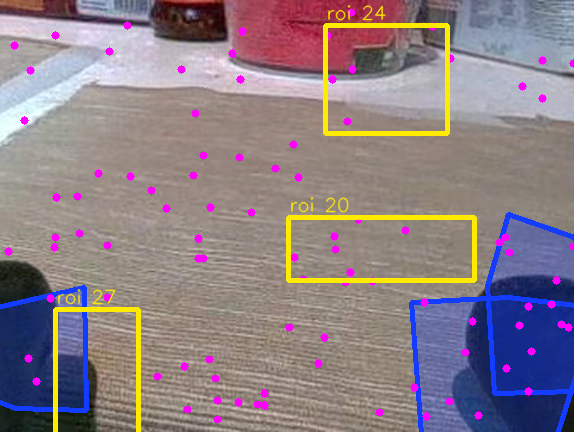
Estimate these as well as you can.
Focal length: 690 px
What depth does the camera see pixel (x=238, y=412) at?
111 millimeters
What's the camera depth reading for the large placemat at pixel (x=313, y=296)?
148 millimeters
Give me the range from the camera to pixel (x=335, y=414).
112 millimeters
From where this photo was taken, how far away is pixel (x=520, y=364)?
92 millimeters
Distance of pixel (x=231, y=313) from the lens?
138 millimeters
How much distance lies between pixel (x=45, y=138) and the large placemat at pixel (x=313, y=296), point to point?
138 millimeters
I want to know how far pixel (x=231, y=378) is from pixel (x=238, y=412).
9 millimeters
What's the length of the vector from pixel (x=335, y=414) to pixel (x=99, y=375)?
41 millimeters
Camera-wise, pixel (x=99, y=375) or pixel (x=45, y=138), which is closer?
pixel (x=99, y=375)
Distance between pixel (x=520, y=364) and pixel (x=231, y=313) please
62 millimeters
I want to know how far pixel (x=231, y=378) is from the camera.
118 millimeters
